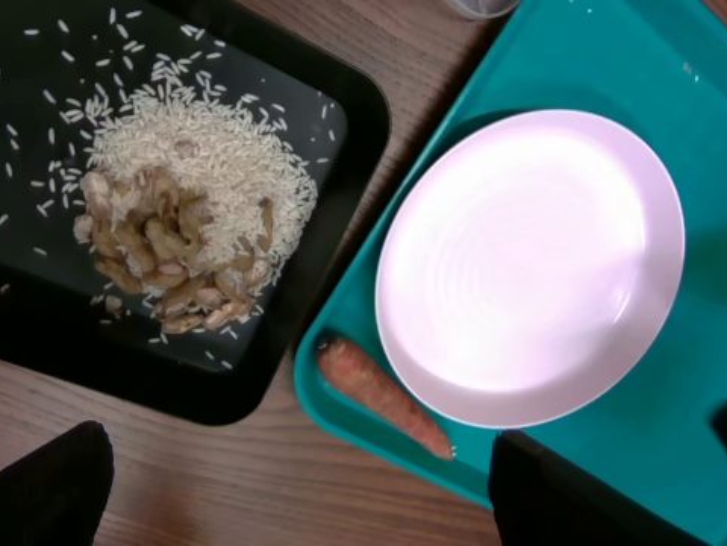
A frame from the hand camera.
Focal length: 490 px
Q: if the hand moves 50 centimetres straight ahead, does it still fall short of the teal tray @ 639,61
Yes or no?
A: no
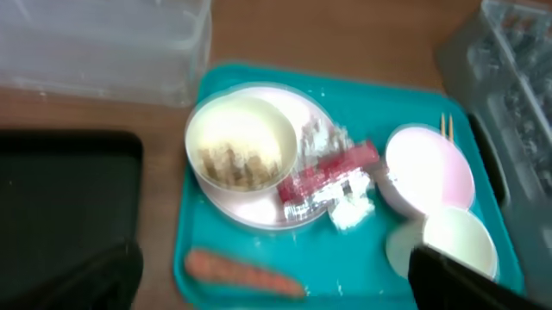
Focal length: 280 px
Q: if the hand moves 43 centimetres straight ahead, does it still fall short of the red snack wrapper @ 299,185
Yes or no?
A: no
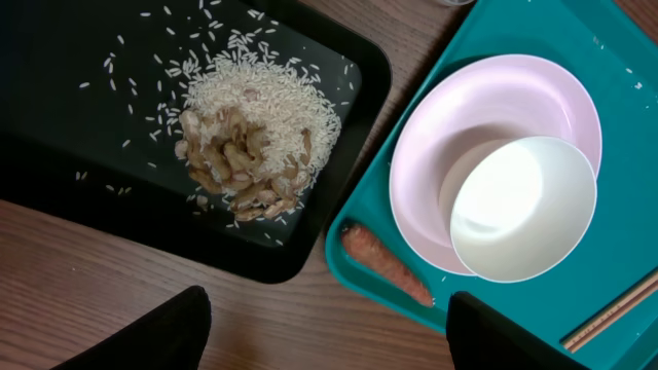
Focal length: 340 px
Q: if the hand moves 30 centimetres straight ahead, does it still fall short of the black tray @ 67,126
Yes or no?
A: no
